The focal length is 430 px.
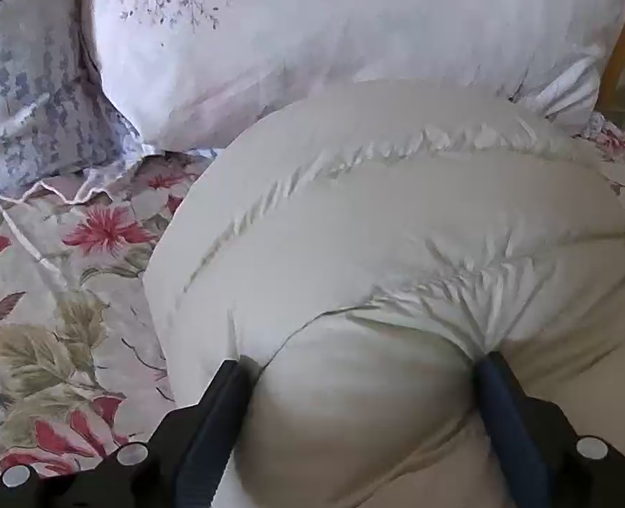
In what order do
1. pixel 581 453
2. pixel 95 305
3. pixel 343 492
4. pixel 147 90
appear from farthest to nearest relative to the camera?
pixel 147 90 > pixel 95 305 > pixel 343 492 > pixel 581 453

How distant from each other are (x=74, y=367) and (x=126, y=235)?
0.291ft

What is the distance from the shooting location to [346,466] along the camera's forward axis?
0.293 ft

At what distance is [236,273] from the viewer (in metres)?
0.12

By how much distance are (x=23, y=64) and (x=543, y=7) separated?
37.7cm

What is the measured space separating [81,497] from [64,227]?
0.21 m

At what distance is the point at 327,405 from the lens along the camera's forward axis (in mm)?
97

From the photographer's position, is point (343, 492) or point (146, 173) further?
point (146, 173)

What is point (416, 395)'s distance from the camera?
95 mm

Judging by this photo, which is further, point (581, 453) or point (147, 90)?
point (147, 90)

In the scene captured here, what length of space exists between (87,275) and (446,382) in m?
0.19

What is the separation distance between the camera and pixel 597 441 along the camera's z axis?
0.07 m

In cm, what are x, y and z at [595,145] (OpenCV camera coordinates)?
(33.8, -13.4, 42.7)

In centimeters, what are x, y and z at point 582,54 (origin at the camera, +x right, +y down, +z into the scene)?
(25.4, -19.5, 32.2)

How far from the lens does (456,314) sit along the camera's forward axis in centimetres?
10.3

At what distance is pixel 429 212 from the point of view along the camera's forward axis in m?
0.11

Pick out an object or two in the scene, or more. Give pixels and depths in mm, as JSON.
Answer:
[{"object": "cream quilted puffer jacket", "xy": [401, 250], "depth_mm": 107}]

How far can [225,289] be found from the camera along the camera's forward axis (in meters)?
0.12
